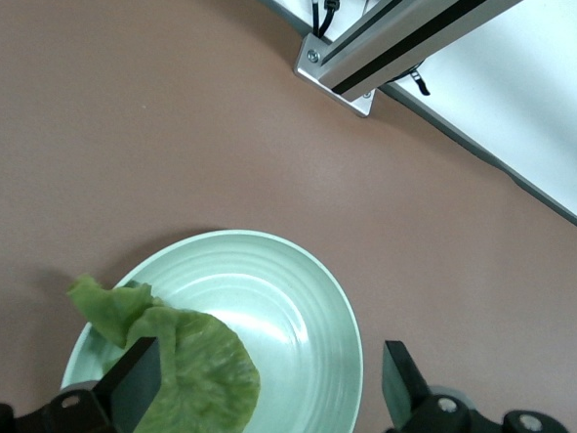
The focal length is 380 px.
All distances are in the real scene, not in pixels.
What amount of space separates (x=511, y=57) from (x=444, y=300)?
328 mm

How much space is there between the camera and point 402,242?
0.354 meters

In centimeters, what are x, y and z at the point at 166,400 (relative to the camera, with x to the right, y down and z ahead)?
(-7.4, 11.2, 23.0)

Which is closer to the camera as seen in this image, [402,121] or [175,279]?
[175,279]

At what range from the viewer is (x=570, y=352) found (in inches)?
18.38

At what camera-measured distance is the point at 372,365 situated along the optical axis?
322 millimetres

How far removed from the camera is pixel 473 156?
1.377ft

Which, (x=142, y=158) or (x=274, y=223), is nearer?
(x=142, y=158)

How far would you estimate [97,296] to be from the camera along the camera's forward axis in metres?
0.205

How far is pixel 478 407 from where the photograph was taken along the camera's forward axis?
14.79 inches

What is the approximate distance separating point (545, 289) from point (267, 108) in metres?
0.406

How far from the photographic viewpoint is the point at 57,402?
10.5cm

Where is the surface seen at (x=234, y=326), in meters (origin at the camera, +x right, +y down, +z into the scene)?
(-0.037, 0.076, 0.263)

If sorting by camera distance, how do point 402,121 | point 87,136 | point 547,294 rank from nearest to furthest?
point 87,136, point 402,121, point 547,294

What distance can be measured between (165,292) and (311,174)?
0.149 meters

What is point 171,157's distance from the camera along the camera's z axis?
263 millimetres

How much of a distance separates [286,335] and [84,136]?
19.2 cm

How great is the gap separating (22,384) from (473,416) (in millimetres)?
229

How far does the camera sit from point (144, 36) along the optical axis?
264 millimetres

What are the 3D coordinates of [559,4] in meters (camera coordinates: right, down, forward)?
(0.402, -0.314, 0.548)

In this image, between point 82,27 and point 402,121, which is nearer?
point 82,27

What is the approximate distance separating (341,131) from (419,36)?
109 millimetres

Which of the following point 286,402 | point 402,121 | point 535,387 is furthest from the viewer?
point 535,387
